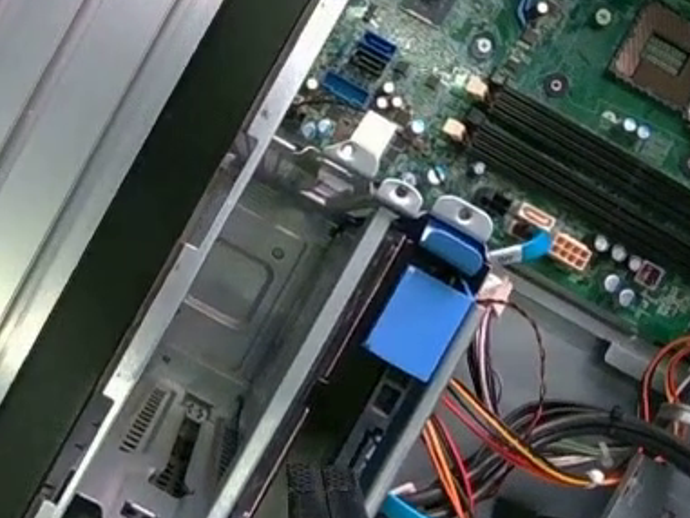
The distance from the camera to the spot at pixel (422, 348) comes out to 0.201 m.
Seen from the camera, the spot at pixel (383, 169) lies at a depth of 0.338 m.
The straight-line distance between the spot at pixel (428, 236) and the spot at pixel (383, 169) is 0.149 m.
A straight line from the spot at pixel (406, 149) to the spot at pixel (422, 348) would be 0.156 m long.
